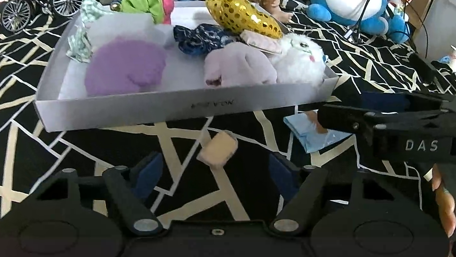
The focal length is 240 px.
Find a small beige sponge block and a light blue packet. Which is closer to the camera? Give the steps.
Small beige sponge block: at (217, 152), depth ≈ 18.0 cm
Light blue packet: at (312, 131), depth ≈ 20.3 cm
Comparison: 18.0 < 20.3
Closer: small beige sponge block
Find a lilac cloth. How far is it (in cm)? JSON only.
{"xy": [238, 67], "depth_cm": 21.7}
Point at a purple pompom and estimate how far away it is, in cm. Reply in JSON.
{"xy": [125, 67], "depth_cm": 19.8}
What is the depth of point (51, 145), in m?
0.165
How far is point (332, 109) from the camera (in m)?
0.165
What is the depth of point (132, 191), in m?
0.075
